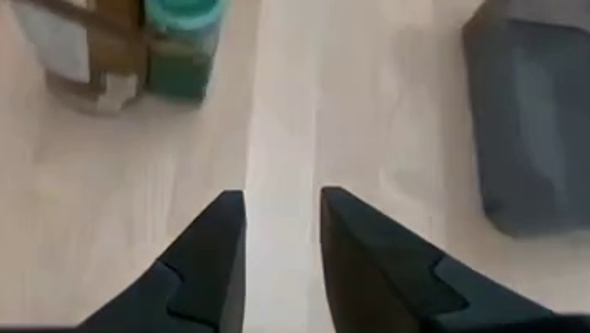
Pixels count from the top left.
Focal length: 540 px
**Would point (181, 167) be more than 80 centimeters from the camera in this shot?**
No

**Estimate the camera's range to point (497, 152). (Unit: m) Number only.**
0.387

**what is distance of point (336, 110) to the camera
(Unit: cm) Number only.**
39.5

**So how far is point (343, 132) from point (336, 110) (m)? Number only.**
0.017

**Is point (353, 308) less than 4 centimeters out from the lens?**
No

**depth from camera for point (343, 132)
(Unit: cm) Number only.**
39.2

